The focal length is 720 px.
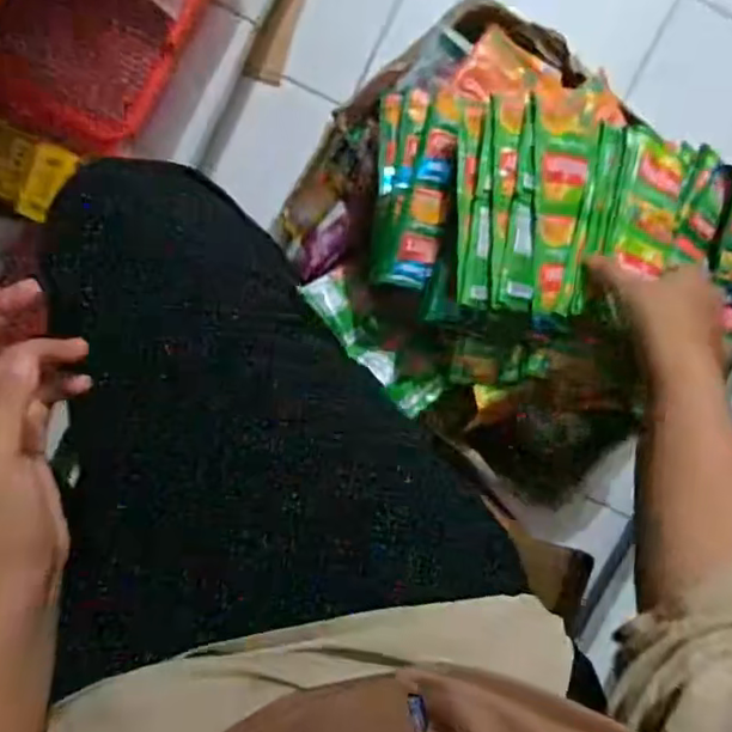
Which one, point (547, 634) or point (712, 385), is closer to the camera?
point (547, 634)

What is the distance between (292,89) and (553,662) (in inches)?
29.33

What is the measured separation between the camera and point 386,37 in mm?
933

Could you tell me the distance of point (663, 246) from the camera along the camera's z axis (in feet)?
2.143

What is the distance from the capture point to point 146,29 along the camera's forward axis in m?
0.747

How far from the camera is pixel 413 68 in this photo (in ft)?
2.326

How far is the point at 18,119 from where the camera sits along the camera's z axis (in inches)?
25.68

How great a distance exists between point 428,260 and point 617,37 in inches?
18.96

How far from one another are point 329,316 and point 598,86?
1.034 feet

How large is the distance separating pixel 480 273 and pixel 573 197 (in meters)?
0.103

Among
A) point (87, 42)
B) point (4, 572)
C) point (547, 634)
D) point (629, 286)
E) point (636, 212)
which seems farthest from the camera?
point (87, 42)

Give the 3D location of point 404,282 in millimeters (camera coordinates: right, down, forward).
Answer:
(35, -75, 665)

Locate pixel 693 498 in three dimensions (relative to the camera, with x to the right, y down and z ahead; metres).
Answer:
(0.201, 0.082, 0.453)

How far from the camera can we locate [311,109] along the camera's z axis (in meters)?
0.934

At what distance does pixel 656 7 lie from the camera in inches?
35.68

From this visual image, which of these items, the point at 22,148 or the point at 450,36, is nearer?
the point at 22,148

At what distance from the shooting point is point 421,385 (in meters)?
0.699

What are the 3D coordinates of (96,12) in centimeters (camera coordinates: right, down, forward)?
(-25.7, -33.6, 69.1)

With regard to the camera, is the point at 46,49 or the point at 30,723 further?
the point at 46,49

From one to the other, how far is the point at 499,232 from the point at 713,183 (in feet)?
0.728

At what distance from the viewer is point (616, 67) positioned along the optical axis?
0.928 metres

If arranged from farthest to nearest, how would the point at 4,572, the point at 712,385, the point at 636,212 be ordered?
the point at 636,212 > the point at 712,385 > the point at 4,572

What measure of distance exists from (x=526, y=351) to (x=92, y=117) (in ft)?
1.586
